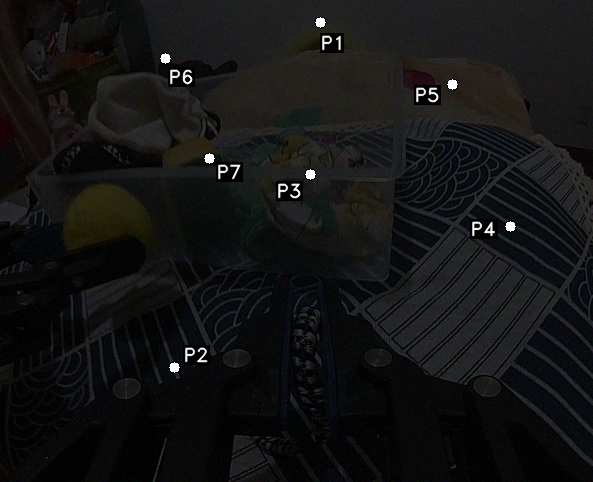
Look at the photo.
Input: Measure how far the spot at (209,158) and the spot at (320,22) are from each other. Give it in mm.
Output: 1428 mm
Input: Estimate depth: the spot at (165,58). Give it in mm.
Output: 1566 mm
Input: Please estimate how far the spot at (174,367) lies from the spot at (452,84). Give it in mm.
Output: 732 mm
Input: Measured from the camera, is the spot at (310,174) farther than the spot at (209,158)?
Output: No
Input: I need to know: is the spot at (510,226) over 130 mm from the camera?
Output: Yes
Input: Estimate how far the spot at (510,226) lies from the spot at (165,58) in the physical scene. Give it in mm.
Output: 1859 mm
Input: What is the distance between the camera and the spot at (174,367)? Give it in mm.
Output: 164 mm
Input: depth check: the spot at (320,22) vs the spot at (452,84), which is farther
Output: The spot at (320,22)
